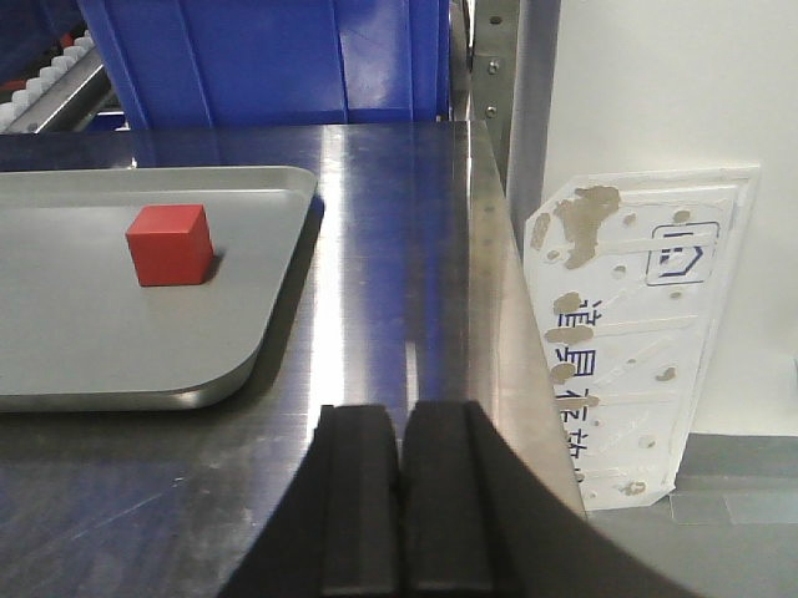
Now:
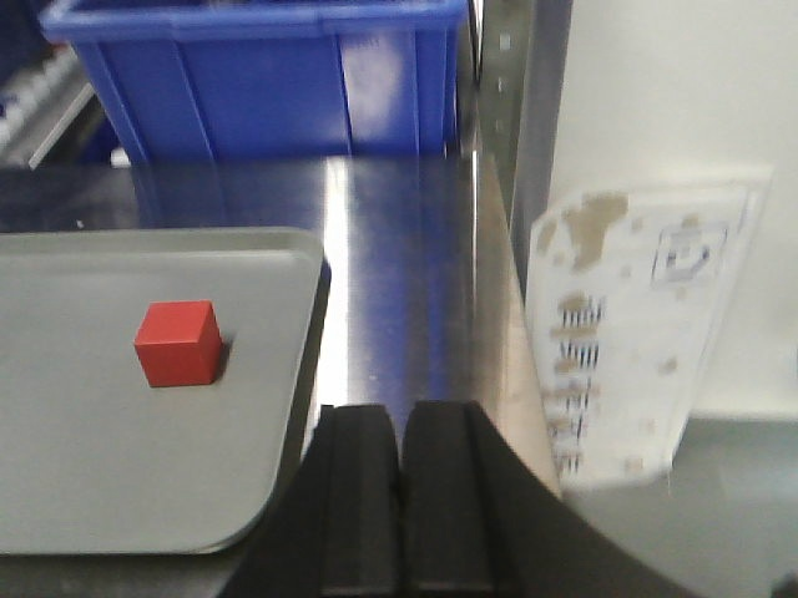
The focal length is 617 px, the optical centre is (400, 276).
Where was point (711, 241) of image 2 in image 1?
[703, 239]
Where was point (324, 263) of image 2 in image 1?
[316, 196]
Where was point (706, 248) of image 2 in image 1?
[699, 247]
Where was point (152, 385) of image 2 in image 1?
[142, 284]
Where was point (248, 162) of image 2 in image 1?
[246, 128]
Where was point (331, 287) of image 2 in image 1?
[323, 220]
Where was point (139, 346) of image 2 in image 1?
[130, 236]
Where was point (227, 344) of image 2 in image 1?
[218, 256]
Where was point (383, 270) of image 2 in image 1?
[374, 204]
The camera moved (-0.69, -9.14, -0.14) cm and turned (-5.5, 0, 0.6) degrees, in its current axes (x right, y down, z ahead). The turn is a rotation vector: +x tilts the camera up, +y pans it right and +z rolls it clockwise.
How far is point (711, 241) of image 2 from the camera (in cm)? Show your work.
Match in image 1: (703, 239)
Lens distortion: small
Corrected for the turn = (703, 239) rotated by (5.5, 0, -0.6) degrees = (706, 176)
Parallax in y = 176 - 241 = -65 px
Pixels from centre = 176 - 276 = -100 px
Depth = (focal length * move down - pixels from centre * move ahead) / parallax = (617 * (-9.14) - (-100) * (-0.14)) / (-65) = (-5639.38 - 14) / (-65) = -5653.38 / (-65) = 87.0 cm
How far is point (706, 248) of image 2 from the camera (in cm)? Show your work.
Match in image 1: (699, 247)
Lens distortion: small
Corrected for the turn = (699, 247) rotated by (5.5, 0, -0.6) degrees = (701, 184)
Parallax in y = 184 - 248 = -64 px
Pixels from centre = 184 - 276 = -92 px
Depth = (focal length * move down - pixels from centre * move ahead) / parallax = (617 * (-9.14) - (-92) * (-0.14)) / (-64) = (-5639.38 - 12.88) / (-64) = -5652.26 / (-64) = 88.3 cm
